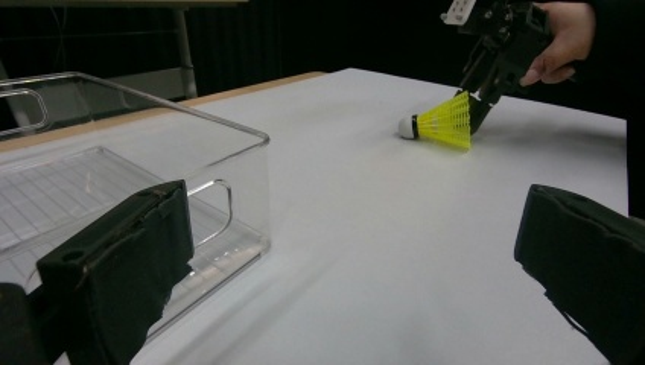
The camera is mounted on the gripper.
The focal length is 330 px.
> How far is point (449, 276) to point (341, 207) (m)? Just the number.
0.095
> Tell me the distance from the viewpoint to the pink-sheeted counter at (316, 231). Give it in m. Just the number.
not in frame
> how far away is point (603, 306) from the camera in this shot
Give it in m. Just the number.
0.066
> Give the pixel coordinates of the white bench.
(365, 198)
